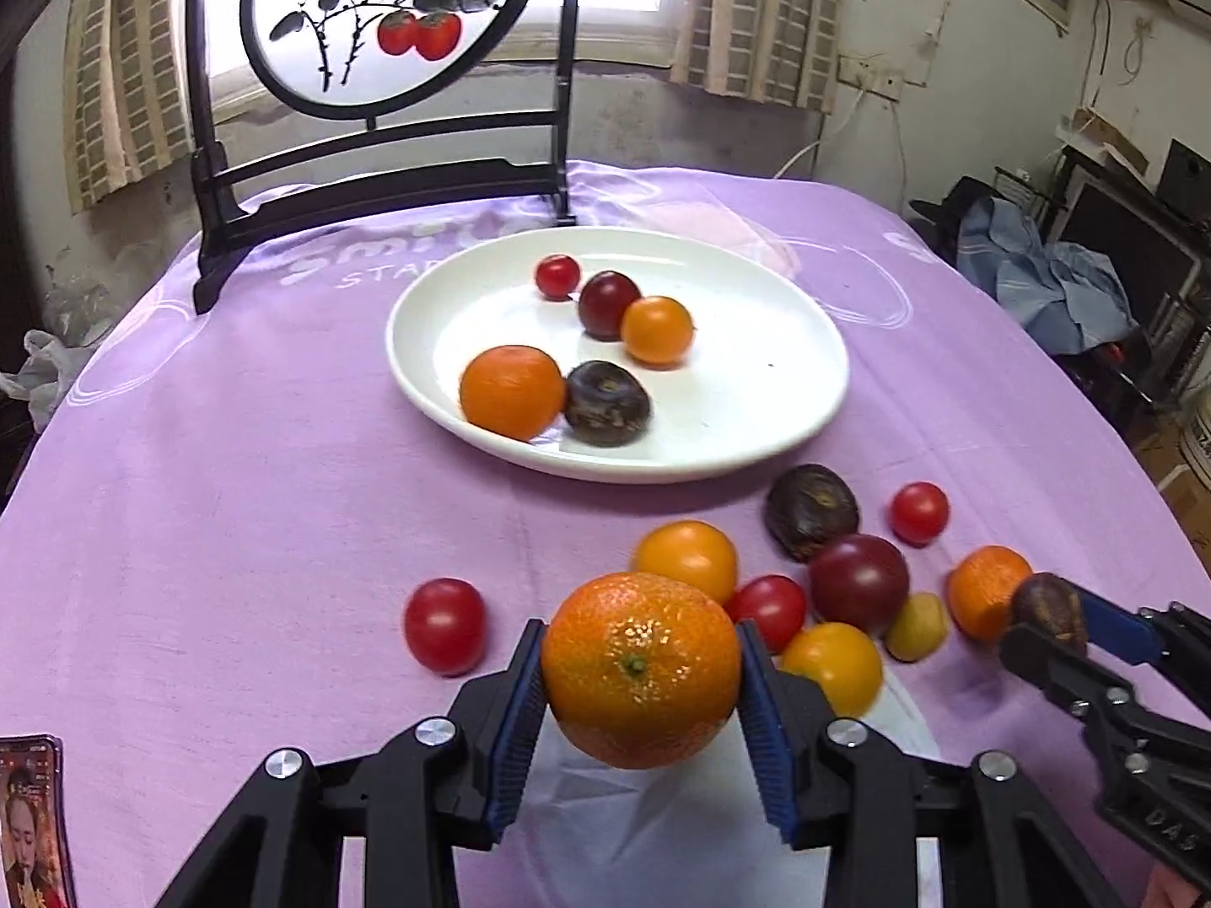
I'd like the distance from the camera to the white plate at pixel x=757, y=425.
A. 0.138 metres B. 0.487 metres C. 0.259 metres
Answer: C
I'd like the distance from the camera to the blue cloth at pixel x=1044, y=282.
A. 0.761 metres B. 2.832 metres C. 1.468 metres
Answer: A
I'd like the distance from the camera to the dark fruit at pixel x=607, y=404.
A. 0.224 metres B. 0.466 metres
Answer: A
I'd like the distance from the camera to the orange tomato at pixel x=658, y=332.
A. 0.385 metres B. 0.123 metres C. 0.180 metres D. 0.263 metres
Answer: D
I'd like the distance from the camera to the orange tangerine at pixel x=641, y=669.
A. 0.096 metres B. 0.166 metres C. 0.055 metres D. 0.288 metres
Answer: A
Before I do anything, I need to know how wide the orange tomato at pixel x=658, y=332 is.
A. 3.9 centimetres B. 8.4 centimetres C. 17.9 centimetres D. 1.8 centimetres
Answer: A
